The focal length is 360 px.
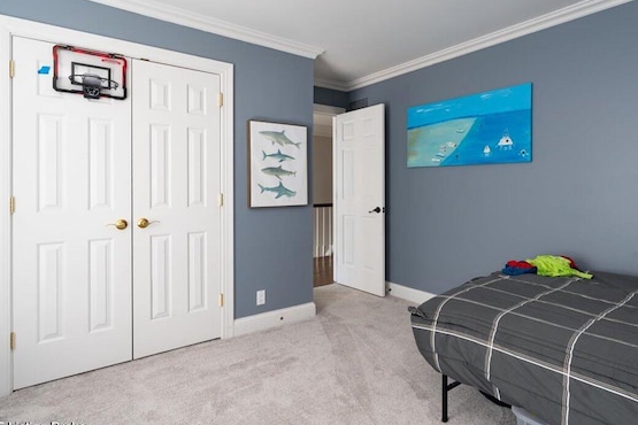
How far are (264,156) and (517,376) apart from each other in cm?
242

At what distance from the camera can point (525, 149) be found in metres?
2.91

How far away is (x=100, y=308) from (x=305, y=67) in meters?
2.62

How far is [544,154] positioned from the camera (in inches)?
111

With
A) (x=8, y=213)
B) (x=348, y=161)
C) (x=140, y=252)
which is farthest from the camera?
(x=348, y=161)

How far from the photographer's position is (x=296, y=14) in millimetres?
2735

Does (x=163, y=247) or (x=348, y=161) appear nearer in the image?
(x=163, y=247)

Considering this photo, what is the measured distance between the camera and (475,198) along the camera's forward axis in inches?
131

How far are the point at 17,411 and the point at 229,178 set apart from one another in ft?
6.25

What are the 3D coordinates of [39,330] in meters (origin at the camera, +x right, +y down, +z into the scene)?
(-1.75, 0.74, 2.33)

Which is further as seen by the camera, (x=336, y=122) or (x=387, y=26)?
(x=336, y=122)

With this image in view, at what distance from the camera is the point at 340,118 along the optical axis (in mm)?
4497

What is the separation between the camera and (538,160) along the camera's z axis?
2.86m

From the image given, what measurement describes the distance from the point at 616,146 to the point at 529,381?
1951 millimetres

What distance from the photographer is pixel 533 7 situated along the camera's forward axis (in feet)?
8.52

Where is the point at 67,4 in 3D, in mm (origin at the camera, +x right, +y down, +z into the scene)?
(-1624, -1350, 2338)

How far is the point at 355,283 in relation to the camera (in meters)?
4.41

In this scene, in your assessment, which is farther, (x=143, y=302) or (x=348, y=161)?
(x=348, y=161)

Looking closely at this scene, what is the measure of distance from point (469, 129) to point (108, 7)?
301 centimetres

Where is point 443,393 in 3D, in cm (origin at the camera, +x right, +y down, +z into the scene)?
(64, 93, 186)

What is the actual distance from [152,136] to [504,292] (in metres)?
2.56

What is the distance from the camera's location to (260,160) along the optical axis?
315 cm

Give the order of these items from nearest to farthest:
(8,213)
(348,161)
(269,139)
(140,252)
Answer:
(8,213)
(140,252)
(269,139)
(348,161)
